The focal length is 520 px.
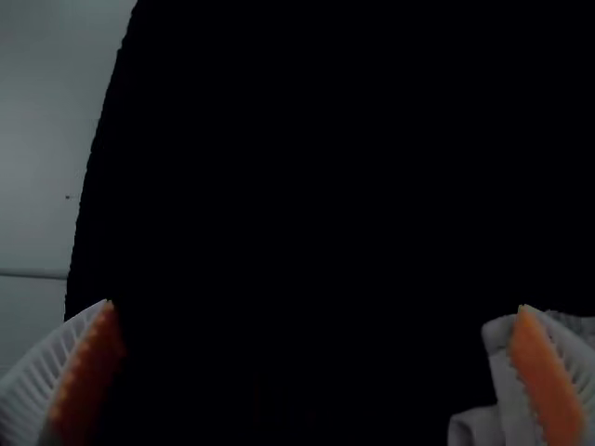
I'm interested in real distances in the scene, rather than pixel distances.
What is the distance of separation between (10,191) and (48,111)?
0.053 metres

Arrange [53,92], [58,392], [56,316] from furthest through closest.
[53,92] > [56,316] > [58,392]

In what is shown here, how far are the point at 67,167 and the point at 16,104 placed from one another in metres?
0.070

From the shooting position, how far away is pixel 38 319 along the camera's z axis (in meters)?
0.196

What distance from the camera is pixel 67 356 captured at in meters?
0.093

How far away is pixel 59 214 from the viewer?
0.218 meters

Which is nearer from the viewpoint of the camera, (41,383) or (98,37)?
(41,383)

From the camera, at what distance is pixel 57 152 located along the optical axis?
232 mm

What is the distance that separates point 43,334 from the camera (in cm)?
19.4

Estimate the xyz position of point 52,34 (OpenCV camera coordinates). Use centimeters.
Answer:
(-17.6, -12.9, 26.7)

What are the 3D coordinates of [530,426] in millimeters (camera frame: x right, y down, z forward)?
(88, 81, 184)

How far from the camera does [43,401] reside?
7.9cm

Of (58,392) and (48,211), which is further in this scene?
(48,211)

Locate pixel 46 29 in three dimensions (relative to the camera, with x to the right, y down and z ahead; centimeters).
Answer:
(-18.4, -13.6, 26.9)

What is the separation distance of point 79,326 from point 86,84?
0.197 metres

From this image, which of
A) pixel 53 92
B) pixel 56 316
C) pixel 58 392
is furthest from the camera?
pixel 53 92

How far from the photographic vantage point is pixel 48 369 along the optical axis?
88 mm

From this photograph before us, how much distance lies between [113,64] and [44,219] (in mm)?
100

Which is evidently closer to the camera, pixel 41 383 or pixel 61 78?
pixel 41 383

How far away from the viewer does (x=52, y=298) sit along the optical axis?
20.1 cm

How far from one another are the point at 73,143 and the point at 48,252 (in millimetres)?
61

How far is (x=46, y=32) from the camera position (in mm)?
268
